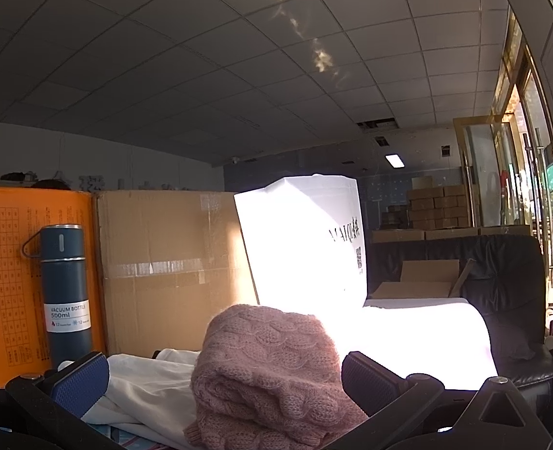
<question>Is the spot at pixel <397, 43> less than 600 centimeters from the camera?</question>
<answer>Yes</answer>
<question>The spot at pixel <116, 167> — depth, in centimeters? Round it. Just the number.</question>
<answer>419</answer>
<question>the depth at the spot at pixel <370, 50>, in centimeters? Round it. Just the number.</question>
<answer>294</answer>
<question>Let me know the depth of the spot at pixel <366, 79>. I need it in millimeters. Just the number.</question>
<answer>3503</answer>
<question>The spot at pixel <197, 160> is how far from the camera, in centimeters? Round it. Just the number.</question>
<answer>546</answer>
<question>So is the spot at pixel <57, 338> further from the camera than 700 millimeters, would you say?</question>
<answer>No</answer>
